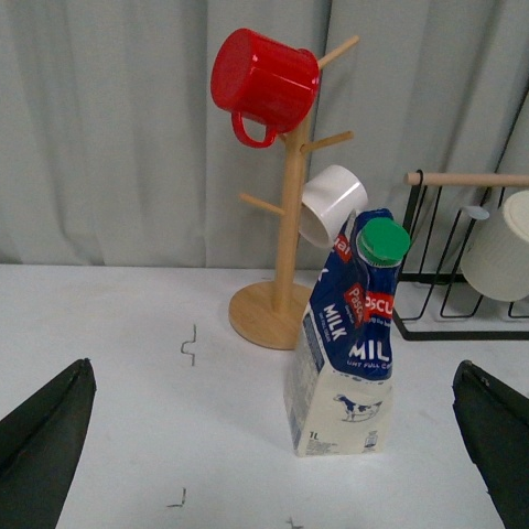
Can I get the width of the cup @ (263,79)? [mm] No need to be exact. Say it as you would aloud.
Answer:
Eighty-nine millimetres.
Say the depth of the cup @ (263,79). [mm] No need to be exact. Say it as you would aloud.
Answer:
Three hundred forty-nine millimetres.
